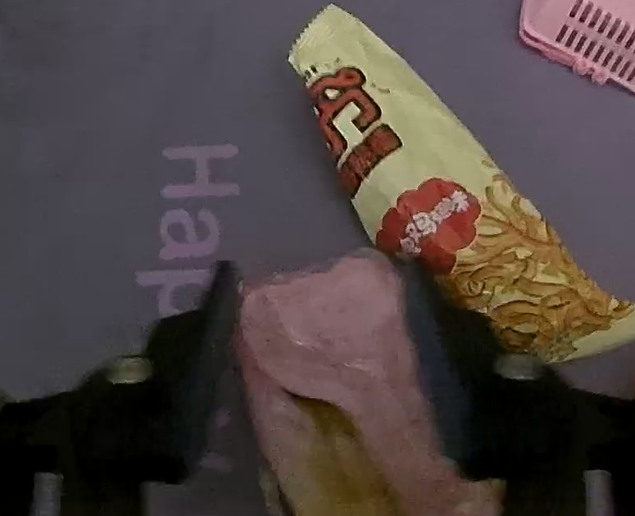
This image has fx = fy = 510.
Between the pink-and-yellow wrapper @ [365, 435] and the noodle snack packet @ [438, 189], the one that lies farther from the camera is the noodle snack packet.
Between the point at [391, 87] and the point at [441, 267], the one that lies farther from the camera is the point at [391, 87].
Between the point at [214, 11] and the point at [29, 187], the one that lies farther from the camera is the point at [214, 11].
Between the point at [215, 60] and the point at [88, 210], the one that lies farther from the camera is the point at [215, 60].
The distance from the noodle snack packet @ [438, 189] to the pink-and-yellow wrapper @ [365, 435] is seven centimetres.
